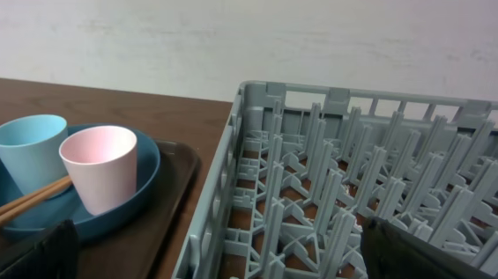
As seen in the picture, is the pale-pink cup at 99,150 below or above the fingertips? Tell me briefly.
In the picture, the pale-pink cup at 99,150 is above the fingertips.

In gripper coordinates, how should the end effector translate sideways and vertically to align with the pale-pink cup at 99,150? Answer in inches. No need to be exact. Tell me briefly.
Move 5in left and 3in down.

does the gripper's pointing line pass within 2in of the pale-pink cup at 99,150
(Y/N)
N

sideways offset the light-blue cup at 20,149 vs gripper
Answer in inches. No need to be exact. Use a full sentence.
To line the gripper up with the light-blue cup at 20,149, it needs to move 8in left.

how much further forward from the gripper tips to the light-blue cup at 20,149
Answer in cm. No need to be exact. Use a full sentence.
To be level with the light-blue cup at 20,149, the gripper must still advance 18cm.

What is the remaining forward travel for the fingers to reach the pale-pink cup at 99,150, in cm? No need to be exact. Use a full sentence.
Along the tool axis, the pale-pink cup at 99,150 sits beyond the tool tip by 22cm.

